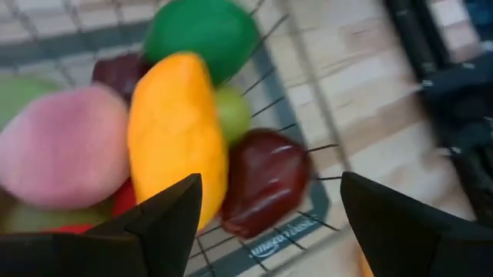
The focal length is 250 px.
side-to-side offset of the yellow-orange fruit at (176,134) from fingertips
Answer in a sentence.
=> Lining my fingers up with the yellow-orange fruit at (176,134) takes a sideways move of 54 mm to the left.
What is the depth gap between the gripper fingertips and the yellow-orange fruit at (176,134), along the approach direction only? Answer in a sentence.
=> The approach depth from the fingertips to the yellow-orange fruit at (176,134) is about 45 mm.
